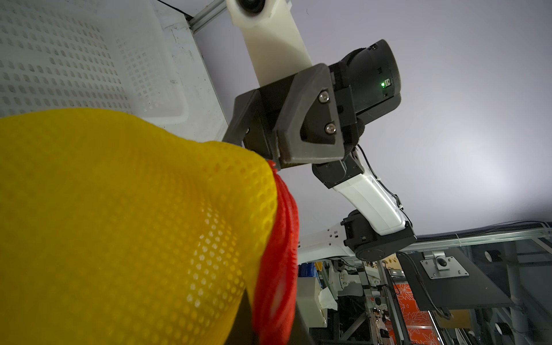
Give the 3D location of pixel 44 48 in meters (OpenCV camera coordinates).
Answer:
(-0.354, -0.178, 0.301)

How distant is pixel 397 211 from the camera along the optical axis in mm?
344

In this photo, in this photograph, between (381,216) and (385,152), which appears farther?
(385,152)

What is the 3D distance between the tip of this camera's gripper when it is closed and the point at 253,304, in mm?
36

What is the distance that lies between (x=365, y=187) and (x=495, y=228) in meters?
0.716

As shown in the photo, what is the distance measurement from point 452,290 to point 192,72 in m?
1.085

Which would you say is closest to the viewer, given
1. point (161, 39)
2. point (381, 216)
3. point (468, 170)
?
point (381, 216)

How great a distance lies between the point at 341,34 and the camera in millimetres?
606

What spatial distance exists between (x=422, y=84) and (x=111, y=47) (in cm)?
80.2

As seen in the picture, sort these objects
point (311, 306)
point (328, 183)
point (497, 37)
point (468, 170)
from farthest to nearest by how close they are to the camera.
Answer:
point (311, 306) > point (468, 170) > point (497, 37) > point (328, 183)

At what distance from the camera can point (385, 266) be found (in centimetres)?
91.8

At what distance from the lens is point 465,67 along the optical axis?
54.0 cm

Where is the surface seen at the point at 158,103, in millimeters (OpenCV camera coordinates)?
(-236, -129, 405)

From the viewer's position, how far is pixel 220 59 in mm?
760

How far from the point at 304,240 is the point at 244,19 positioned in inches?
18.92

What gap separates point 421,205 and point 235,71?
83.1cm

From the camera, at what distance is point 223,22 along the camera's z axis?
71.4 cm

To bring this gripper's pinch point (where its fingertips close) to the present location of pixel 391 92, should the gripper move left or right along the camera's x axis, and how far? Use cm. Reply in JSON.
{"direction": "right", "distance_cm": 12.7}

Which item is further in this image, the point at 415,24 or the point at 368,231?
the point at 415,24

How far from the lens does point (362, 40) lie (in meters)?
0.594

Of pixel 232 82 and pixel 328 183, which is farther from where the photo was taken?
pixel 232 82

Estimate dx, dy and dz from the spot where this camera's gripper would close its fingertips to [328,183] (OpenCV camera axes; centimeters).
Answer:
(8.3, -3.2, 18.8)

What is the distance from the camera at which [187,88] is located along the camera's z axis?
58.7 cm

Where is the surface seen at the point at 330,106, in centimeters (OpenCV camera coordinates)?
(4.3, -4.3, 14.0)

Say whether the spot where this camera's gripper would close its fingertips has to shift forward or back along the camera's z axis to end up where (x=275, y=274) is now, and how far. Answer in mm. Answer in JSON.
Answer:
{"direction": "back", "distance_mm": 30}

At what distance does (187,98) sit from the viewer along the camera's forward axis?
1.887ft

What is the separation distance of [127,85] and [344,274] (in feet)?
5.180
